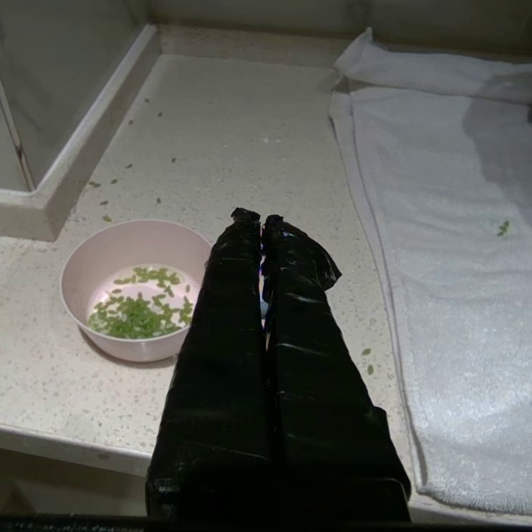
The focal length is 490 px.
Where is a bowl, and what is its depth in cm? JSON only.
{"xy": [142, 242], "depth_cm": 40.5}
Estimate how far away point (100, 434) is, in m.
0.322
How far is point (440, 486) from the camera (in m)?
0.289
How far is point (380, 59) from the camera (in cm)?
60.8
